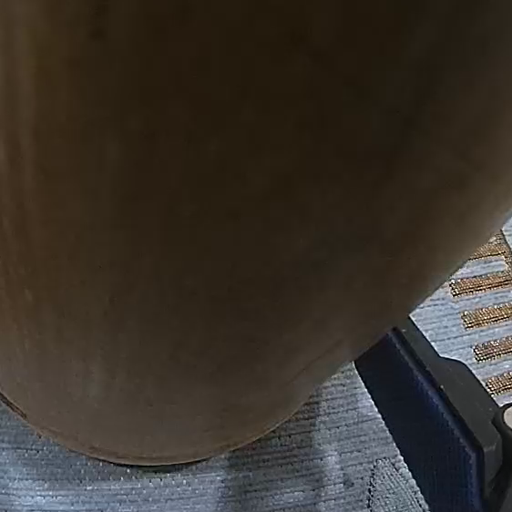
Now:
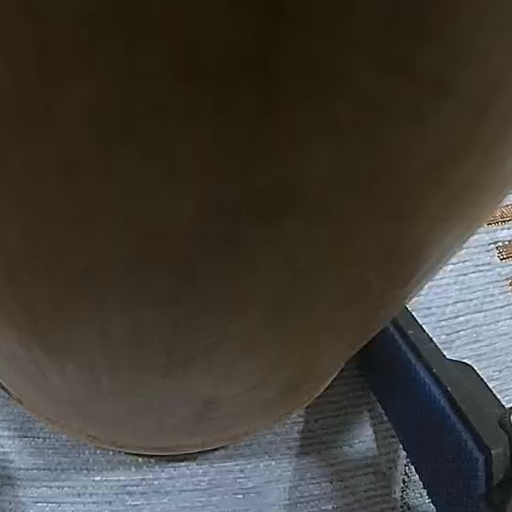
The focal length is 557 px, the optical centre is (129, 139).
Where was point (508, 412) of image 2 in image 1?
on the gripper
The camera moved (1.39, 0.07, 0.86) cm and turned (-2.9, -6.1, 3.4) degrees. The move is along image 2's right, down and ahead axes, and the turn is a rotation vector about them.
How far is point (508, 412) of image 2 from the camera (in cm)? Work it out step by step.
Same point in image 1: it moves with the camera, so can't triangulate
Depth by eye ≈ 6.6 cm
